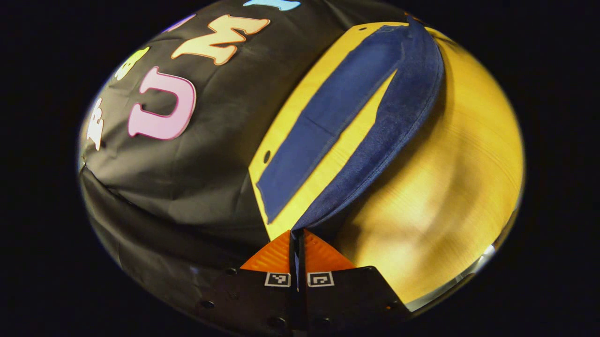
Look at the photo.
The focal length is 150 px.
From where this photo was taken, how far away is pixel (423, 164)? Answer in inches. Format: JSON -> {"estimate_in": 6.4}
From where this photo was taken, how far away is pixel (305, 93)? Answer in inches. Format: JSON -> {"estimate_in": 20.9}
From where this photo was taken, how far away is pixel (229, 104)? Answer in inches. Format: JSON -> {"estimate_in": 20.2}
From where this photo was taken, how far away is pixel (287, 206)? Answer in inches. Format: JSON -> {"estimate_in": 15.7}
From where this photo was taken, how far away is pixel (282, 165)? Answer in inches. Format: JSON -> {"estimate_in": 18.7}
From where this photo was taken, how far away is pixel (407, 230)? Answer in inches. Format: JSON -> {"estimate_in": 6.1}
